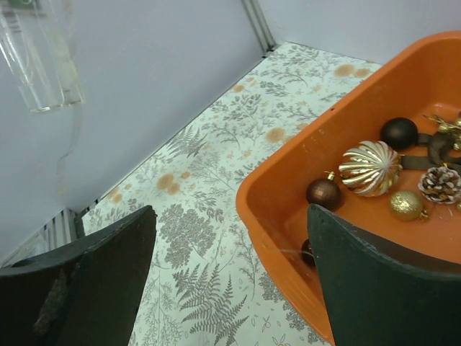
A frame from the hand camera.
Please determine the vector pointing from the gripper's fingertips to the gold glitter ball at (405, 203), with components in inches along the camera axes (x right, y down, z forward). (8.3, 0.6, 7.5)
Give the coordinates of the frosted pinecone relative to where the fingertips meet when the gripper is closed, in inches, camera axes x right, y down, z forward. (9.7, -0.3, 7.2)
